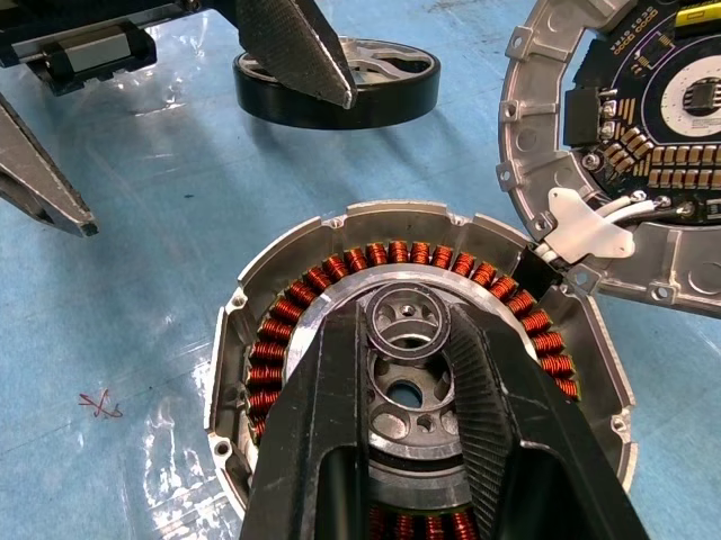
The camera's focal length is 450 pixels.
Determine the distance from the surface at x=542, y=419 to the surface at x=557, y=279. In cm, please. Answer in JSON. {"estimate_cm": 5.5}
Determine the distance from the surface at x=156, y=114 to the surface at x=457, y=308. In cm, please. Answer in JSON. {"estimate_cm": 17.9}
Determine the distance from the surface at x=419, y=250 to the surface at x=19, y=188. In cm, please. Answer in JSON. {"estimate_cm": 8.8}
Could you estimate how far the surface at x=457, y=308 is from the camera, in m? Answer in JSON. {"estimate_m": 0.092}
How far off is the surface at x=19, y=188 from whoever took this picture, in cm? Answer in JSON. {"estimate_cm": 8.3}
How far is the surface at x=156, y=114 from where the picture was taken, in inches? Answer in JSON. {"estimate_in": 8.1}
